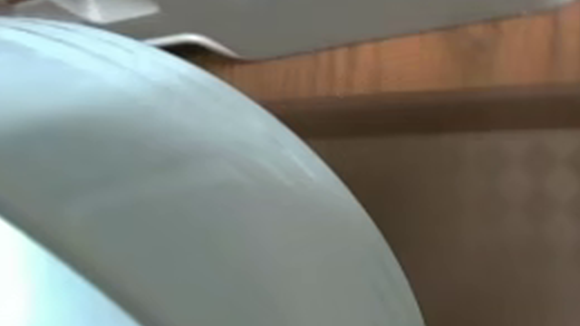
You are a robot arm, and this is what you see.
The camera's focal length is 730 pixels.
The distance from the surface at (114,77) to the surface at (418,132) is 22.1 cm.
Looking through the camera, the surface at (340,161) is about 30.9 cm away.
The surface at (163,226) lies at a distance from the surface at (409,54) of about 25.6 cm.
